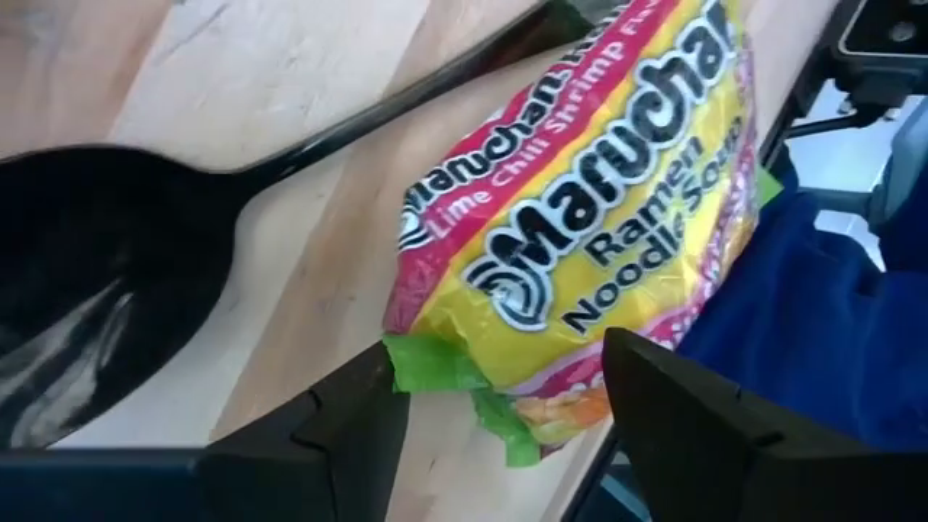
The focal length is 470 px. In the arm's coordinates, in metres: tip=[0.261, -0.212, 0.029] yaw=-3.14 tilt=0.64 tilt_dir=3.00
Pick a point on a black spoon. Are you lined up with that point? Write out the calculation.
Black spoon: pixel (100, 276)
Going straight down, the gripper lands at: (511, 347)
Offset right in the picture ≈ -0.070 m
Offset up in the picture ≈ 0.028 m
Picture right, in the arm's axes = (cos(yaw), sin(yaw)) = (cos(-3.14), sin(-3.14)) = (-1.000, -0.002)
Picture up, in the arm's axes = (-sin(yaw), cos(yaw)) = (0.002, -1.000)
Move = offset right × picture right + offset up × picture up = -0.070 × (-1.000, -0.002) + 0.028 × (0.002, -1.000) = (0.070, -0.028) m
New position = tip + move = (0.261, -0.212) + (0.070, -0.028) = (0.331, -0.240) m
Distance to move = √(0.070² + (-0.028)²) = 0.075 m
Lined up (within 0.02 m)? 0.075 ≥ 0.02, so no
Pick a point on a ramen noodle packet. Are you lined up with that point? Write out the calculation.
Ramen noodle packet: pixel (595, 248)
Going straight down, the gripper lands at: (511, 347)
Offset right in the picture ≈ 0.015 m
Offset up in the picture ≈ 0.024 m
Picture right, in the arm's axes = (cos(yaw), sin(yaw)) = (cos(-3.14), sin(-3.14)) = (-1.000, -0.002)
Picture up, in the arm's axes = (-sin(yaw), cos(yaw)) = (0.002, -1.000)
Move = offset right × picture right + offset up × picture up = 0.015 × (-1.000, -0.002) + 0.024 × (0.002, -1.000) = (-0.015, -0.024) m
New position = tip + move = (0.261, -0.212) + (-0.015, -0.024) = (0.246, -0.236) m
Distance to move = √((-0.015)² + (-0.024)²) = 0.028 m
Lined up (within 0.02 m)? 0.028 ≥ 0.02, so no
